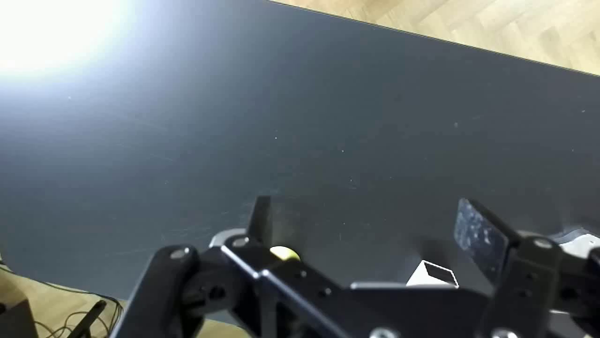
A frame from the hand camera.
How far back from the lens is the spot at (133, 180)?
(A) 16.7 inches (B) 26.5 inches
Answer:
B
Camera distance of the spot at (91, 251)?
(A) 30.0 inches (B) 17.8 inches (C) 10.6 inches (D) 6.3 inches
Answer:
A
What is the depth value of the spot at (566, 139)?
(A) 34.2 inches (B) 52.4 inches (C) 22.3 inches (D) 14.5 inches
Answer:
C
How far away from the viewer does the spot at (510, 82) sit?
(A) 30.9 inches (B) 14.5 inches (C) 45.0 inches (D) 21.2 inches
Answer:
D
The spot at (510, 82) to the spot at (150, 254), how far?
(A) 51.0 inches (B) 87.0 inches (C) 29.9 inches (D) 148.4 inches
Answer:
C
I want to know how far the spot at (566, 249) is from the camera.
(A) 24.7 inches (B) 43.6 inches
Answer:
A
